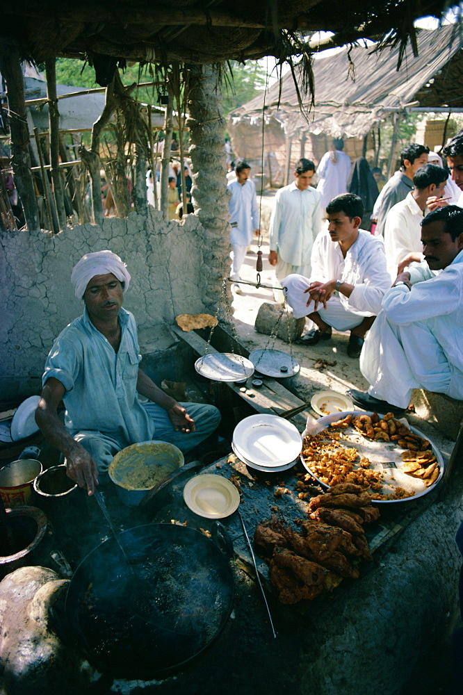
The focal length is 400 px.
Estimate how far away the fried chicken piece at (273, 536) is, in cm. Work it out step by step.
Edge pixels: (269, 518), (287, 547)
Actual size ≈ 19.9 cm
Size in pixels = sqrt((287 - 269)^2 + (547 - 518)^2) = 34 px
Distance from the camera = focal length * actual size / size in pixels = 400 * 19.9 / 34 = 234.1 cm
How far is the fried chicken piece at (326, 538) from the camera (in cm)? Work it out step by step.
Edge pixels: (302, 521), (357, 551)
Actual size ≈ 35.1 cm
Size in pixels = sqrt((357 - 302)^2 + (551 - 521)^2) = 63 px
Distance from the camera = focal length * actual size / size in pixels = 400 * 35.1 / 63 = 222.9 cm
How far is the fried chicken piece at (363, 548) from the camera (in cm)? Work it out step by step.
Edge pixels: (357, 535), (367, 560)
Actual size ≈ 15.3 cm
Size in pixels = sqrt((367 - 357)^2 + (560 - 535)^2) = 27 px
Distance from the camera = focal length * actual size / size in pixels = 400 * 15.3 / 27 = 226.7 cm
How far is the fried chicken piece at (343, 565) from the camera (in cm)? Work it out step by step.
Edge pixels: (326, 558), (358, 577)
Actual size ≈ 20.3 cm
Size in pixels = sqrt((358 - 326)^2 + (577 - 558)^2) = 37 px
Distance from the camera = focal length * actual size / size in pixels = 400 * 20.3 / 37 = 219.5 cm
